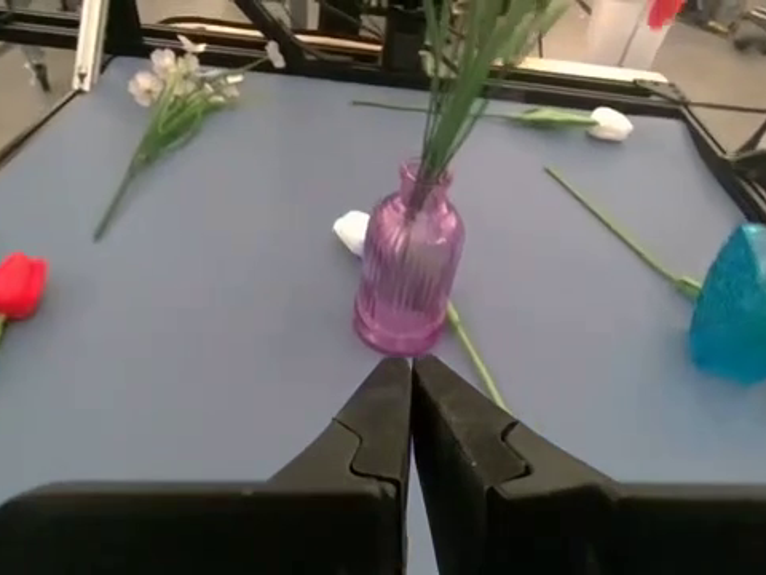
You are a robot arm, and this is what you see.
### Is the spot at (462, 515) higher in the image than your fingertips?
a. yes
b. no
b

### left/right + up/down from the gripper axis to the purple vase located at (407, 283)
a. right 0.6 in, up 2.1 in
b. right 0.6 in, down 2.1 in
b

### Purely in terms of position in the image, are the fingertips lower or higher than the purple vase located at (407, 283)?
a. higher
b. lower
b

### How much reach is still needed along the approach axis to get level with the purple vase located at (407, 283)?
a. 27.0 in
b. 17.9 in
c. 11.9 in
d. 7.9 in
d

